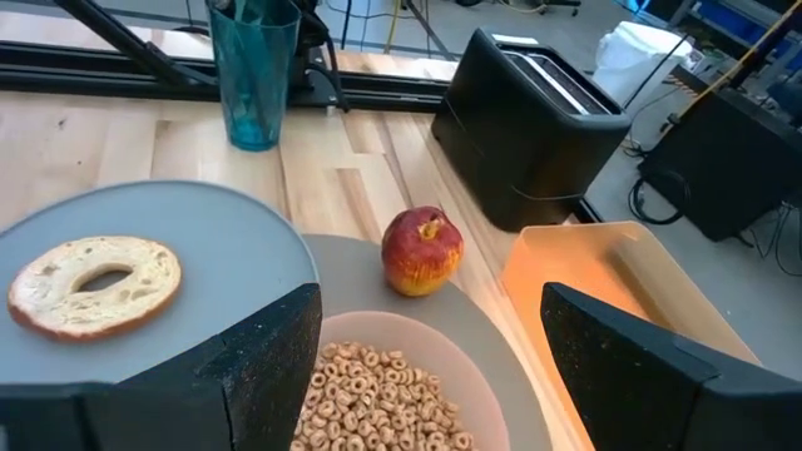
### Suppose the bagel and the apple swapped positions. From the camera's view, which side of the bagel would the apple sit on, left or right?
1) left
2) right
1) left

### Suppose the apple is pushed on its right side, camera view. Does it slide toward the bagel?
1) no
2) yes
2) yes

